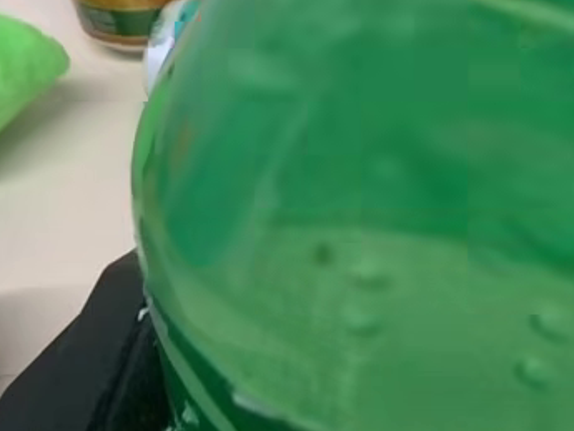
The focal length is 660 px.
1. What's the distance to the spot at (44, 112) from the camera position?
26.2cm.
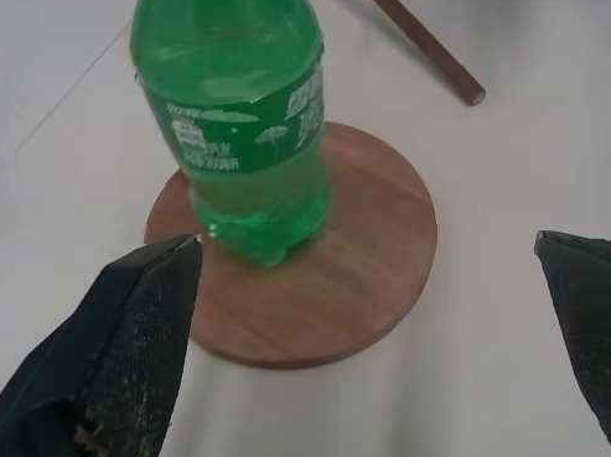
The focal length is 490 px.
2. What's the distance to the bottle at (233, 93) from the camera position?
14.8cm.
